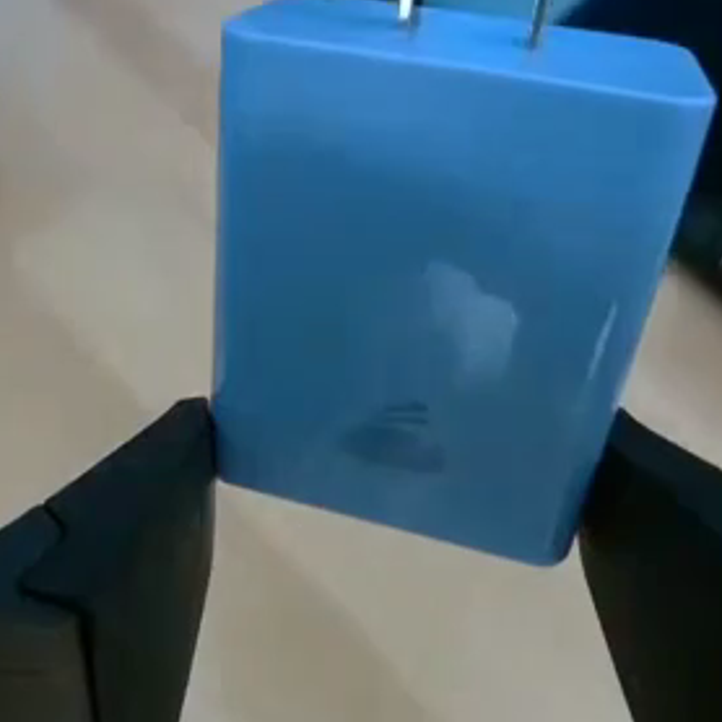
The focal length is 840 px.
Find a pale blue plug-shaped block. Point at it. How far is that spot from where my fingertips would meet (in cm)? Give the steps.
Where the fingertips would meet: at (389, 441), depth ≈ 11.0 cm
Pale blue plug-shaped block: at (455, 167), depth ≈ 7.9 cm
Ahead = object depth − fingertip depth = 7.9 − 11.0 = -3.1 cm
Right of the fingertips ≈ 0.3 cm
Down from the fingertips ≈ -3.1 cm
Distance = √(ahead² + right² + down²) = √((-3.1)² + 0.3² + (-3.1)²) = 4.4 cm
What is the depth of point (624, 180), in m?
0.075
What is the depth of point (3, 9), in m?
0.366
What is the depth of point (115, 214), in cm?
32.4
